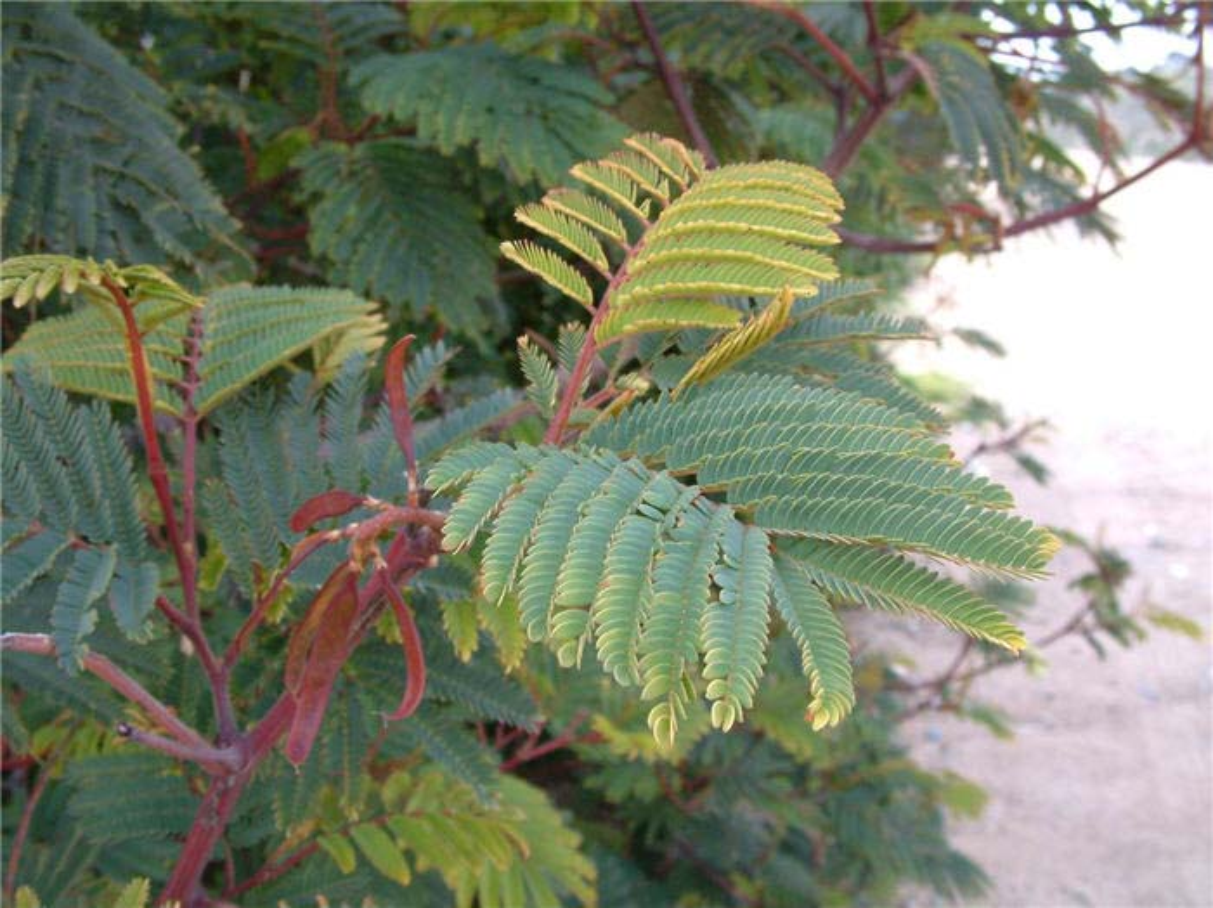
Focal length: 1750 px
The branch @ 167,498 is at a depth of 48.4 cm.
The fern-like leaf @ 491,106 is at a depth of 66.3 cm.
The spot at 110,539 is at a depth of 49.7 cm.
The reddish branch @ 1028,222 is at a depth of 76.2 cm.
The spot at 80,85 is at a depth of 60.3 cm.
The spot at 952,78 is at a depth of 68.9 cm.
